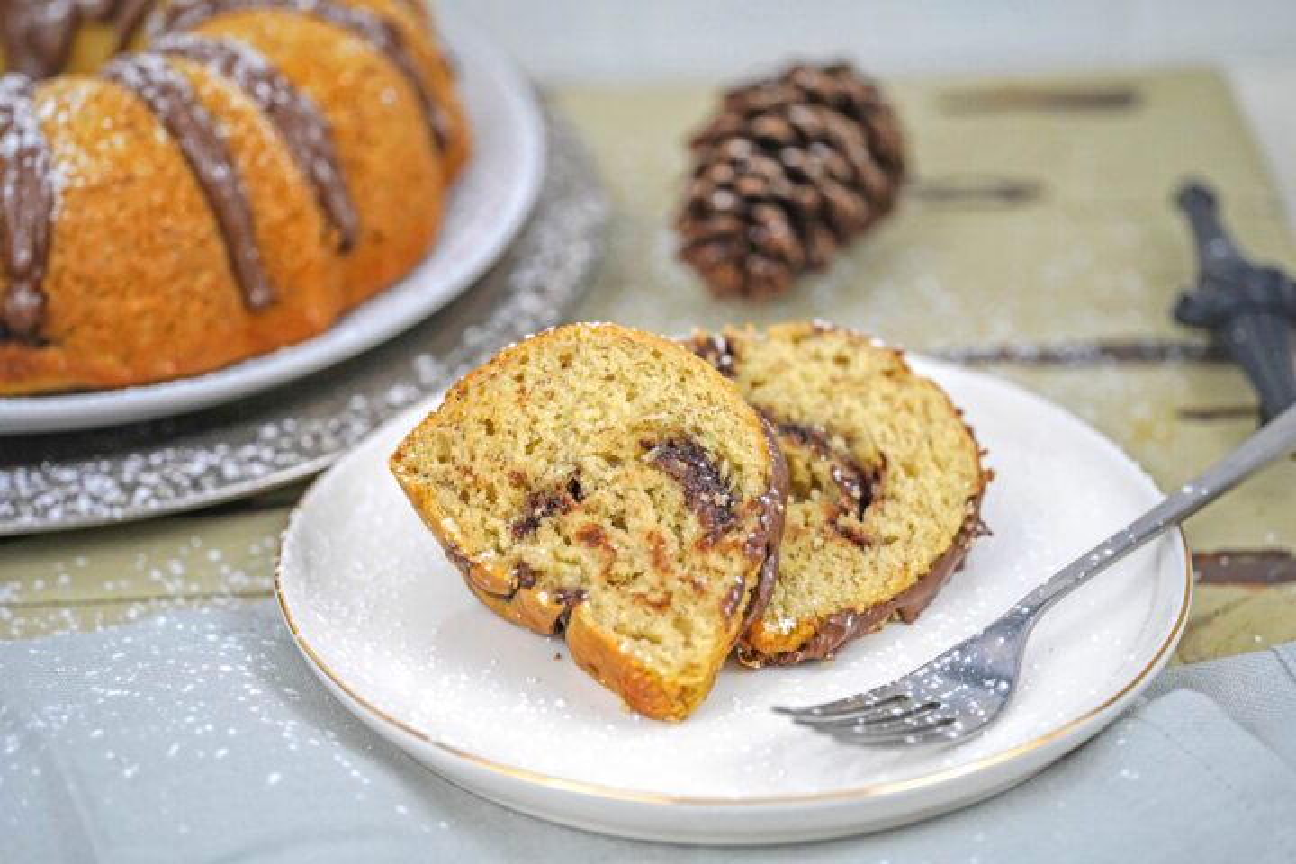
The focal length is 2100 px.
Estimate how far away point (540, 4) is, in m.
0.846
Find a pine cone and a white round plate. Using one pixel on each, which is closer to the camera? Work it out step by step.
Pine cone: at (787, 179), depth ≈ 62.6 cm
White round plate: at (738, 740), depth ≈ 41.4 cm
Depths: 41.4 < 62.6
Answer: white round plate
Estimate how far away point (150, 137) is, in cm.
54.0
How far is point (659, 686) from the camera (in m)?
0.411
